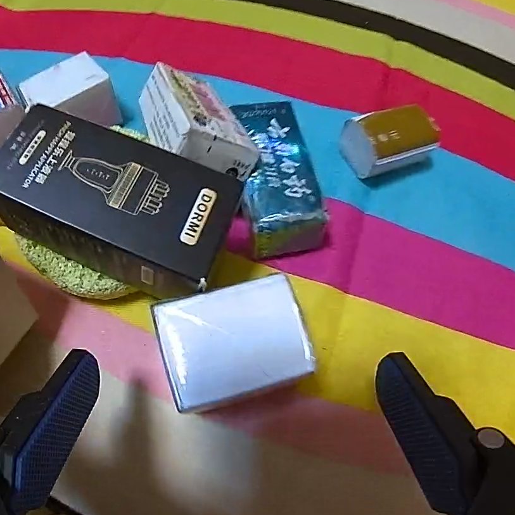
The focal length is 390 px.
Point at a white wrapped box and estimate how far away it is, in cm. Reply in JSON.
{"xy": [234, 341], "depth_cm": 11.0}
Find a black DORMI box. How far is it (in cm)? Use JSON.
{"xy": [110, 196], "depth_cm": 11.2}
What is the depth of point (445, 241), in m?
0.169
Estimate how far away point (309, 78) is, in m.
0.223
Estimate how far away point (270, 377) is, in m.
0.105
